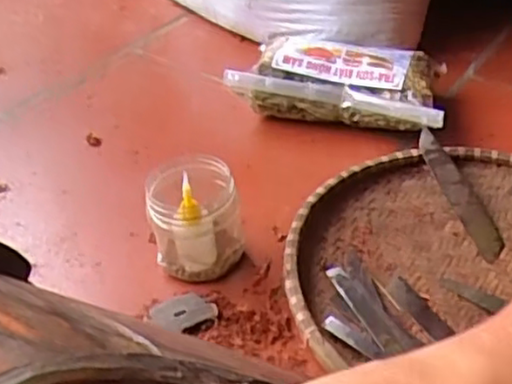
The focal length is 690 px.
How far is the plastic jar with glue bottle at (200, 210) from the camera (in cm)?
58.3
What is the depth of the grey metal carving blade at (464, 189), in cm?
67.8
